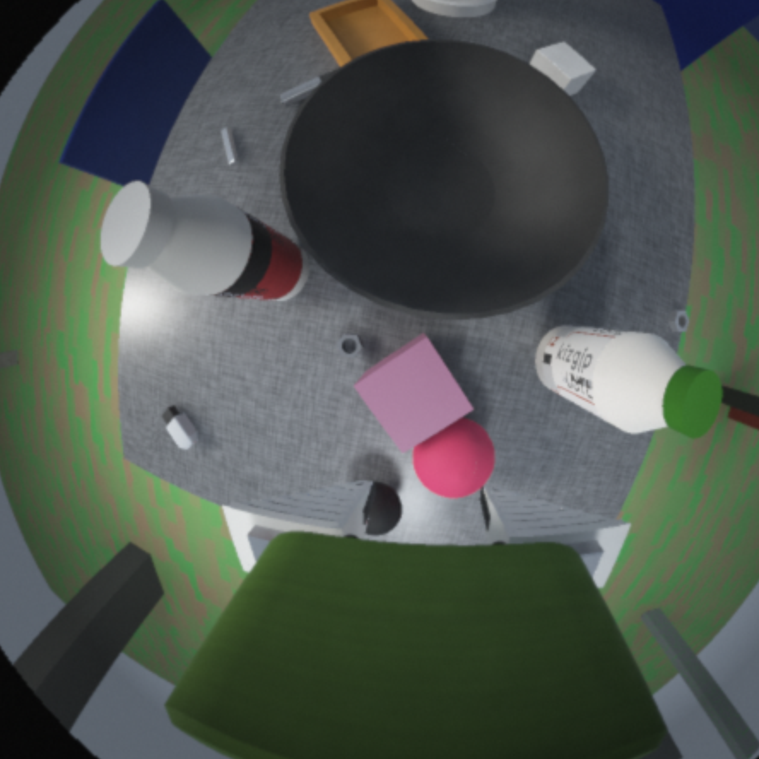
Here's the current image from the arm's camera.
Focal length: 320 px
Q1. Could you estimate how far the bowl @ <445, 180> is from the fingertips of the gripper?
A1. 20.5 centimeters.

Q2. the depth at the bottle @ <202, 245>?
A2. 9.4 centimeters.

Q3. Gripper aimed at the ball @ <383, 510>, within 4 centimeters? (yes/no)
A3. No.

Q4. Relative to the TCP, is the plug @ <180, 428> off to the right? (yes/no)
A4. No.

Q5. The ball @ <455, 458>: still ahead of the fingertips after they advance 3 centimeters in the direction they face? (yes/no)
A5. Yes.

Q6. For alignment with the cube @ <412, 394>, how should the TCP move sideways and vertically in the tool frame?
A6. Left 1.0 centimeters / up 2.0 centimeters.

